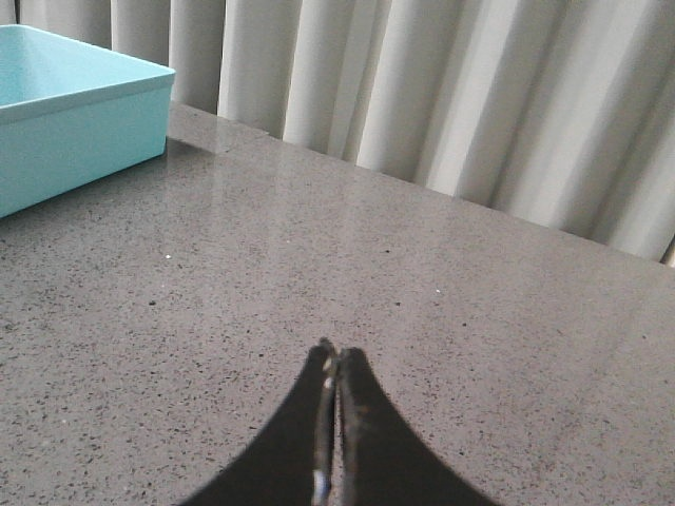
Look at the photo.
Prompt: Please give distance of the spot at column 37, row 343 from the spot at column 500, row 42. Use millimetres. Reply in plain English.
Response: The distance is about 566 millimetres.

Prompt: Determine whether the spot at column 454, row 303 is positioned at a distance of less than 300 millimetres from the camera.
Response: no

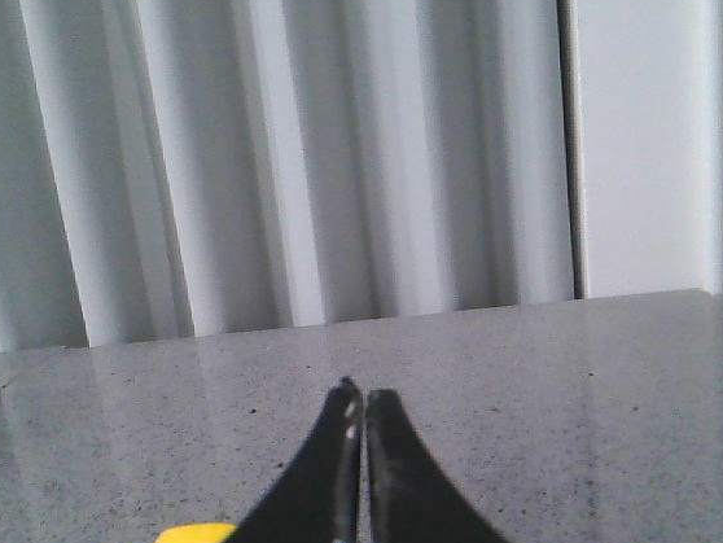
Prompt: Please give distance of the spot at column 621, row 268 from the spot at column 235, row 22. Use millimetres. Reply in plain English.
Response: The distance is about 473 millimetres.

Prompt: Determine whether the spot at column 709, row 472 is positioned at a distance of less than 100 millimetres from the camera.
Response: no

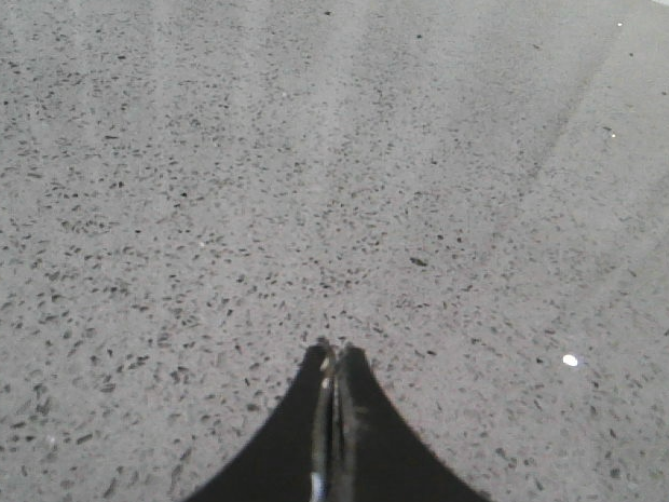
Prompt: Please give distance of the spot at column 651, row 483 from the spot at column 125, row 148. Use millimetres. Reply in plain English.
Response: The distance is about 200 millimetres.

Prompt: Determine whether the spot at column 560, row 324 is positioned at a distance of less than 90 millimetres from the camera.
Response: no

